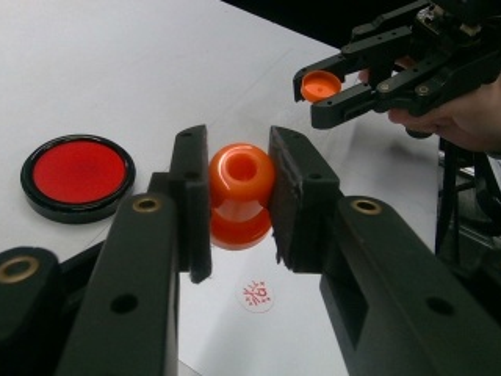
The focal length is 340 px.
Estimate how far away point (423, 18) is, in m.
0.233
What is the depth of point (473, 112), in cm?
23.7
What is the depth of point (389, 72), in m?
0.265
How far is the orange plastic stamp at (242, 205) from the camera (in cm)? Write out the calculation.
True size ≈ 3.2 cm
Endpoints: (241, 143), (243, 248)
Apparent size = sqrt((243 - 241)^2 + (248 - 143)^2) = 105 px
Depth = focal length * true size / apparent size = 340 * 3.2 / 105 = 10.4 cm
